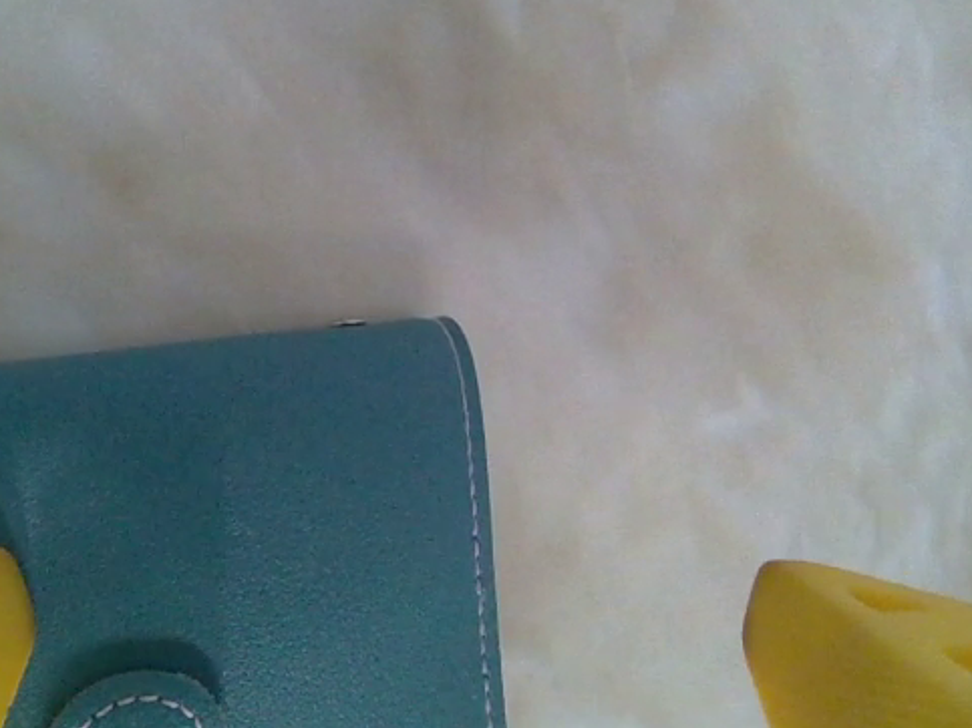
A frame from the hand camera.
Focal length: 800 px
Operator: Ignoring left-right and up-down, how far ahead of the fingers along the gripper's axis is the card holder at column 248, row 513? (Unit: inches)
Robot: 0.4 in
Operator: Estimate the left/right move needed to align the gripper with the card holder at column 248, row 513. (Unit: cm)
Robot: left by 1.7 cm
